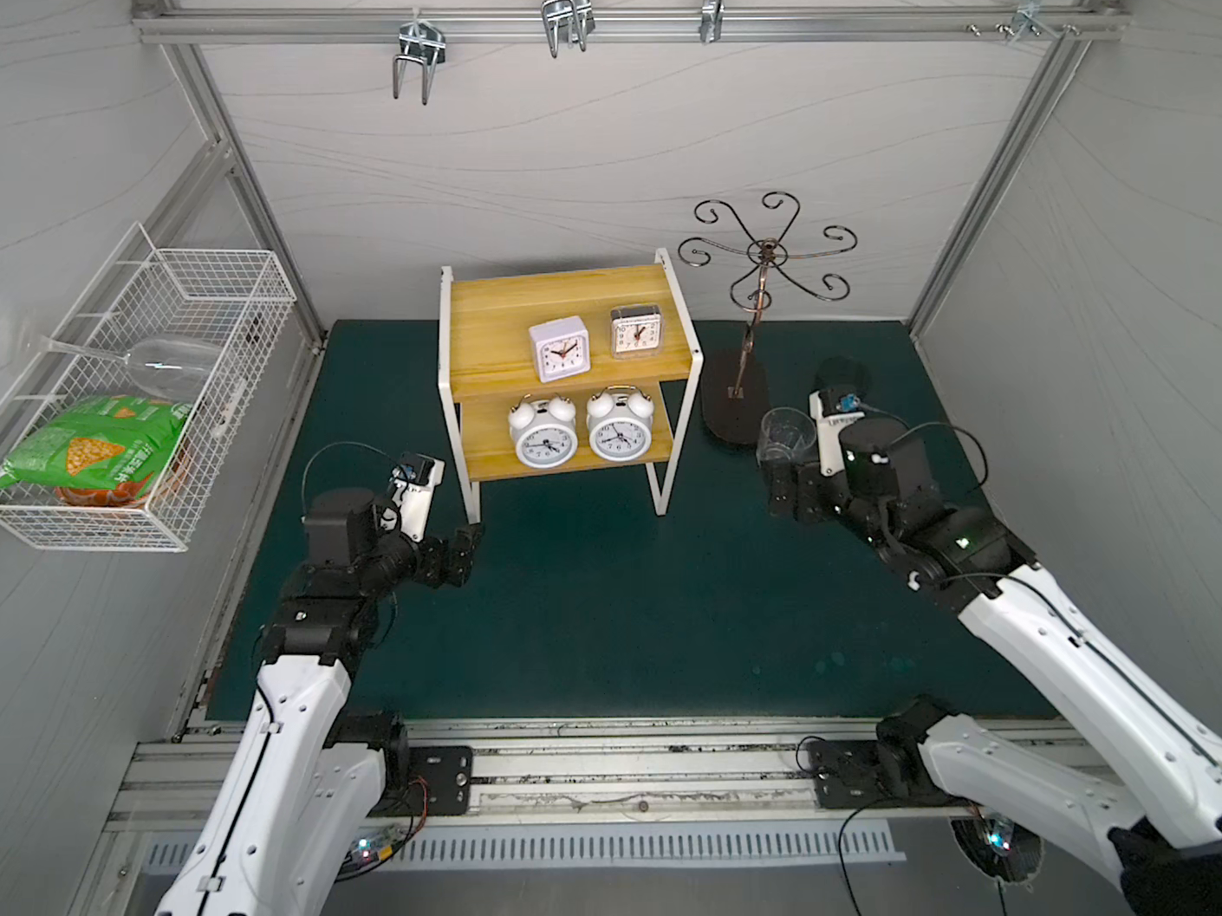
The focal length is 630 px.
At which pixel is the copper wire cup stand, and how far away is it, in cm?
(735, 381), 109.2 cm
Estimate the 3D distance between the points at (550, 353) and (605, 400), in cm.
12.8
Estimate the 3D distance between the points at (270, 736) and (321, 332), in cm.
90.4
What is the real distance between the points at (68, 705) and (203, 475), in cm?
30.0
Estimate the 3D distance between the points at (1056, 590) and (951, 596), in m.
0.073
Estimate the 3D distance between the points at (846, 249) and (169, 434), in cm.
83.8
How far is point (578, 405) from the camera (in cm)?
80.1
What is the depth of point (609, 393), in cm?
80.0
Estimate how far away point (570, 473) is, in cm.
83.5
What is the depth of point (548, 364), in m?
0.706
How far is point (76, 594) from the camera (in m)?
0.677
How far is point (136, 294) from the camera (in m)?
0.734
